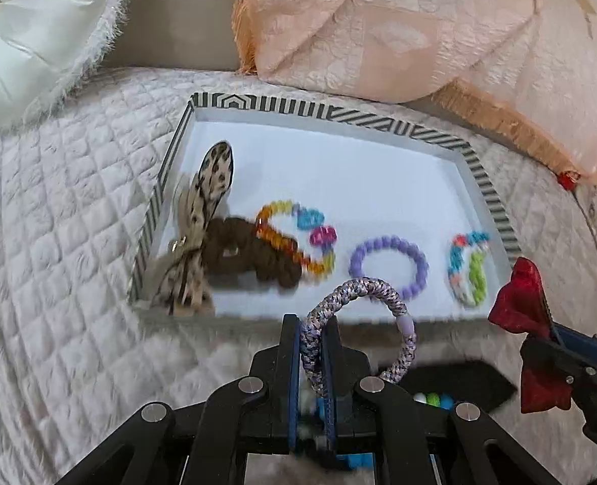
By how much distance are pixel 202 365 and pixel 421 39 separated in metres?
0.427

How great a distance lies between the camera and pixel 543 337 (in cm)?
13.2

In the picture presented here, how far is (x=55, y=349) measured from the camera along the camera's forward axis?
0.539 ft

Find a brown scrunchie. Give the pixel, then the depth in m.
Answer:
(251,257), 0.205 m

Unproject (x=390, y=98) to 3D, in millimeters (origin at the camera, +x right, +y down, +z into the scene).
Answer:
(128, -204, 395)

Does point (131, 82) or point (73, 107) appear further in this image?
point (131, 82)

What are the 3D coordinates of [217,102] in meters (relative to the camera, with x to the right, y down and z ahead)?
(-0.084, -0.145, 0.293)

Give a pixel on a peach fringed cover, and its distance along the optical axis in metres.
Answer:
(413, 7), 0.295 metres

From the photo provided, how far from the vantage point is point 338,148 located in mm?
321

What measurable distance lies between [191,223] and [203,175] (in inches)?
1.38

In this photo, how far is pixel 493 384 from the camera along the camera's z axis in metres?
0.171

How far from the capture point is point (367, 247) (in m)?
0.252

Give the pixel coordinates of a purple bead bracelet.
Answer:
(387, 267)

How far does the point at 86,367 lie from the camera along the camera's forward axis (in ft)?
0.538

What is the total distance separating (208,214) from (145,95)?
240 mm

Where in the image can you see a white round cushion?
(23,22)

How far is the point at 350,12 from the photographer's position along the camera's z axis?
321mm

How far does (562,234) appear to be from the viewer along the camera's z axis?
13.76 inches

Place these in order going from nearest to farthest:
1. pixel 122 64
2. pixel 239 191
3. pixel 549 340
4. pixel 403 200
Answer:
pixel 549 340, pixel 239 191, pixel 403 200, pixel 122 64

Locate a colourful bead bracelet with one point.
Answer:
(468,272)

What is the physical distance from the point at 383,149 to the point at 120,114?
31.5cm

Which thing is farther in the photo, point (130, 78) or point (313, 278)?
point (130, 78)

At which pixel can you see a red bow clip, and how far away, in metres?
(521,305), 0.140 metres
